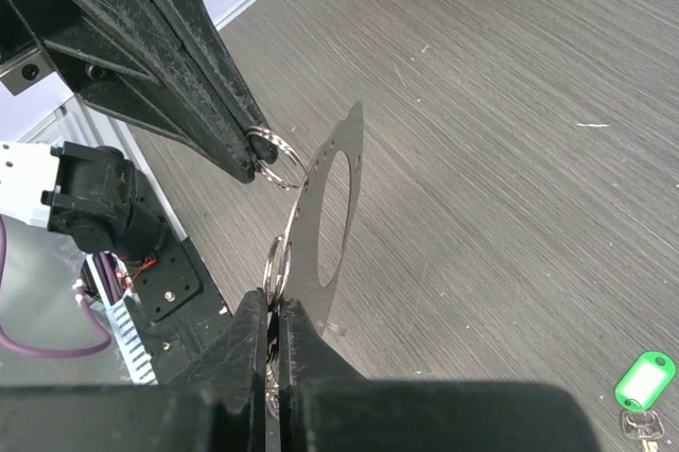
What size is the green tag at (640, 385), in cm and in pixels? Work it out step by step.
Actual span ~ 4.7 cm
Opposite edges: (624, 406), (665, 356)
Span in pixels = sqrt((665 - 624)**2 + (406 - 356)**2) = 65 px
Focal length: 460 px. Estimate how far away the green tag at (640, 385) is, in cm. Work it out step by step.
Depth = focal length * actual span / span in pixels = 460 * 4.7 / 65 = 33.3 cm
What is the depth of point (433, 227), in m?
0.426
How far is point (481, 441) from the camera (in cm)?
3.2
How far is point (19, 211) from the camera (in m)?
0.395
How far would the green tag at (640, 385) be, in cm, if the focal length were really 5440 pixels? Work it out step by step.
Depth = focal length * actual span / span in pixels = 5440 * 4.7 / 65 = 393.4 cm
